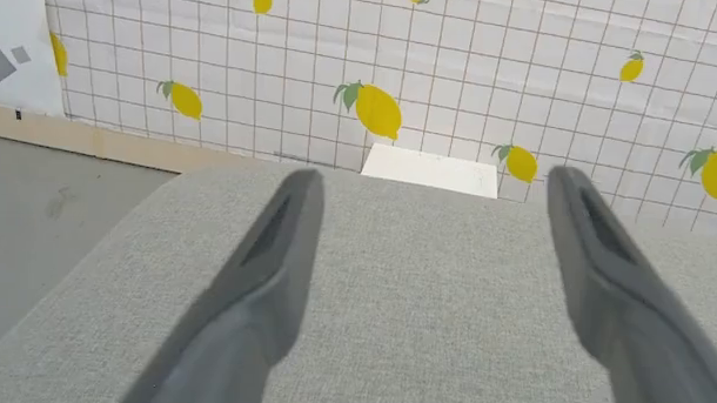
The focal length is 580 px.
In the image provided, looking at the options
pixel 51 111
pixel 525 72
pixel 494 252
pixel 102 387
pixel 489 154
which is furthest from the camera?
pixel 51 111

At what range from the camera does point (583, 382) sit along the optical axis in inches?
11.50

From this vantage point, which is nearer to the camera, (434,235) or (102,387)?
(102,387)

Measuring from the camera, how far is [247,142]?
0.993m

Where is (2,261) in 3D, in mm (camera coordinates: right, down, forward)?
(-486, 80, 838)

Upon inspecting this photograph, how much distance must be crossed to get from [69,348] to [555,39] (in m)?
0.726

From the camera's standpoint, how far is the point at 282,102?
3.092 ft

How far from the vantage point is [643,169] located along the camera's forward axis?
878mm

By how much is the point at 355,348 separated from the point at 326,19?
2.154 feet

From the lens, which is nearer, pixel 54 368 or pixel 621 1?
pixel 54 368

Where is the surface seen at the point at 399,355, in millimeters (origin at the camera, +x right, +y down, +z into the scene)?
(21, 77, 300)

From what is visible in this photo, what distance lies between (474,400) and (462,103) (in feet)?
2.173

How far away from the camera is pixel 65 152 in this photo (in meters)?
1.084

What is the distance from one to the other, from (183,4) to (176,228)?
1.988 feet

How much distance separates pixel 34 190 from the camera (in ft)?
3.215

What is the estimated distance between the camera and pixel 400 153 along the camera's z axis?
927mm

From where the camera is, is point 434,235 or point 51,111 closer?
point 434,235

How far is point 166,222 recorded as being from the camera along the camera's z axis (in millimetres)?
403

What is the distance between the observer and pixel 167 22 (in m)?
0.910

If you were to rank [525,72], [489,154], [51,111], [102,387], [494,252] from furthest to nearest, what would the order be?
[51,111] → [489,154] → [525,72] → [494,252] → [102,387]

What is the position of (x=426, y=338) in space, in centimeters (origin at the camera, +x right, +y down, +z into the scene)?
(3.6, 7.2, 31.1)

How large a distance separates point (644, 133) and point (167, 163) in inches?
31.34

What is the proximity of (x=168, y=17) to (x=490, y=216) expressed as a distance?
2.257 ft
